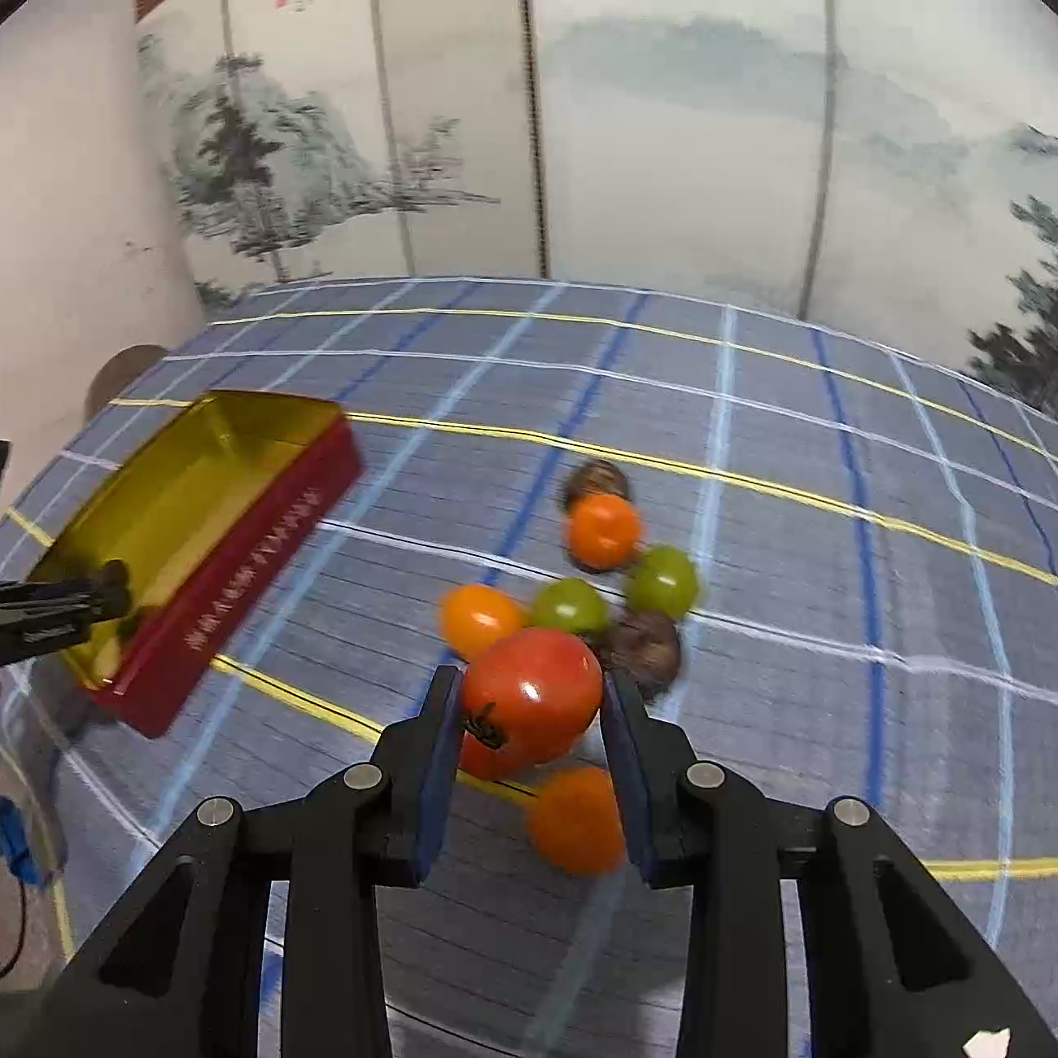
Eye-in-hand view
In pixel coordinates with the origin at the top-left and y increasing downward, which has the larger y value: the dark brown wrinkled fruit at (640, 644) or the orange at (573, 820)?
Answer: the orange
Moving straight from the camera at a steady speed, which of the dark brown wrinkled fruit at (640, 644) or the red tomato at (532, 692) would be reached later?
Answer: the dark brown wrinkled fruit
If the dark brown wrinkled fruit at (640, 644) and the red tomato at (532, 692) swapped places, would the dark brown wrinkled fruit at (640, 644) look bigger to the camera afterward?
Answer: yes
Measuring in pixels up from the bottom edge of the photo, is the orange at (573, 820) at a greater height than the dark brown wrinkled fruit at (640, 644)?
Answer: no
